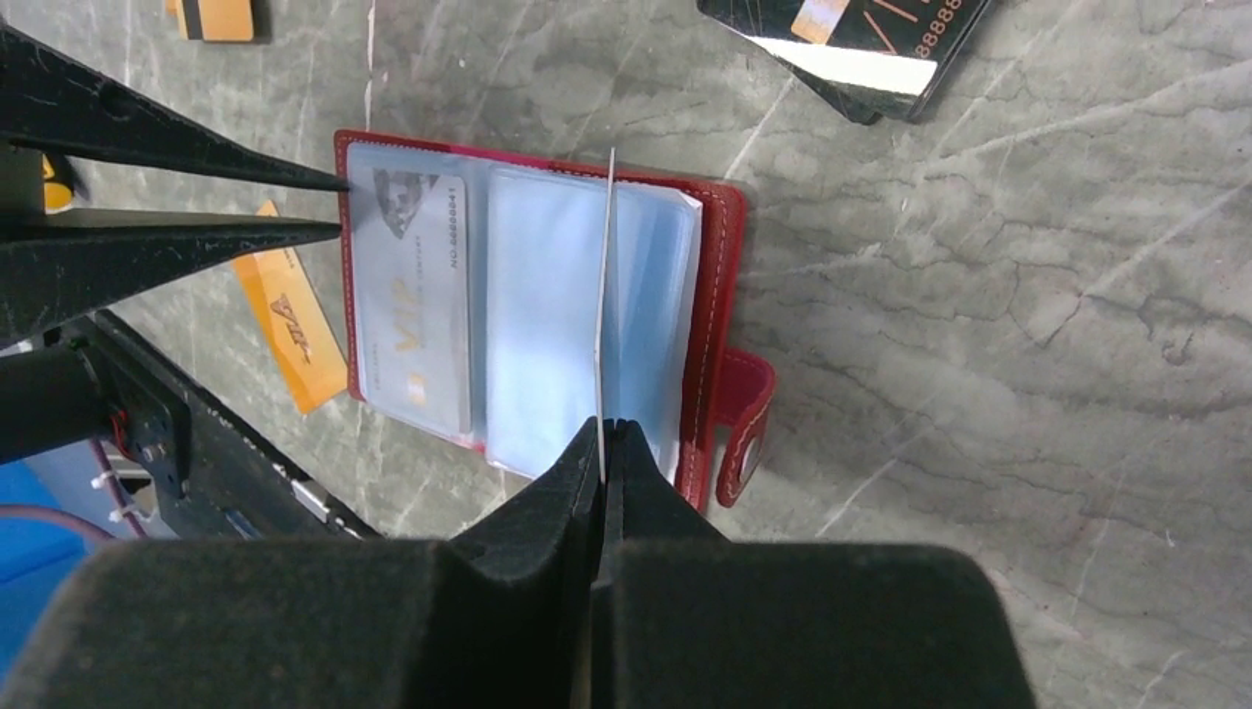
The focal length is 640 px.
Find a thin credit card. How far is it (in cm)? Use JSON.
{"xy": [411, 284], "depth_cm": 21.3}
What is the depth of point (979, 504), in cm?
14.3
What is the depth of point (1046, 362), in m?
0.13
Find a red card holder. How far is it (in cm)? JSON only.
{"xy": [728, 375], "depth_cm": 16.4}
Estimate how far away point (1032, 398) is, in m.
0.13
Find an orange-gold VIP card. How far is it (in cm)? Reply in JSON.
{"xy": [272, 273], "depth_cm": 28.1}
